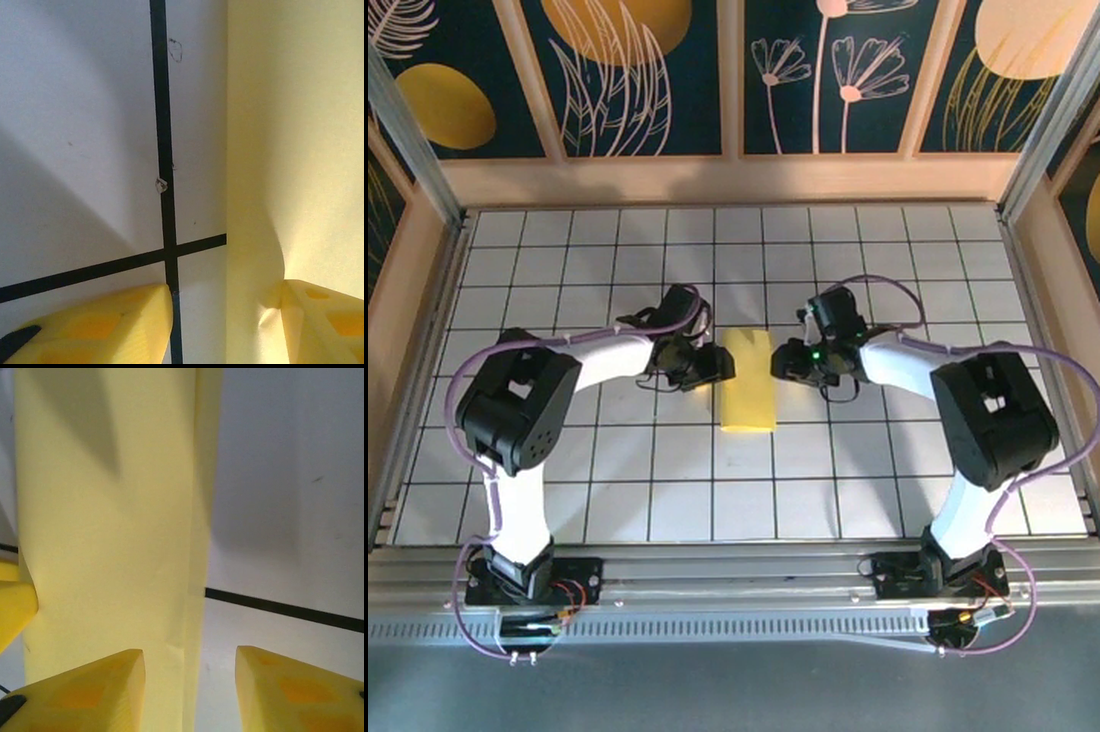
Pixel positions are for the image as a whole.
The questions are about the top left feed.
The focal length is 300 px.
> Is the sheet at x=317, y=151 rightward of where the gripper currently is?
yes
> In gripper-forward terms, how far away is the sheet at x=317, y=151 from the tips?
Approx. 0.028 metres.
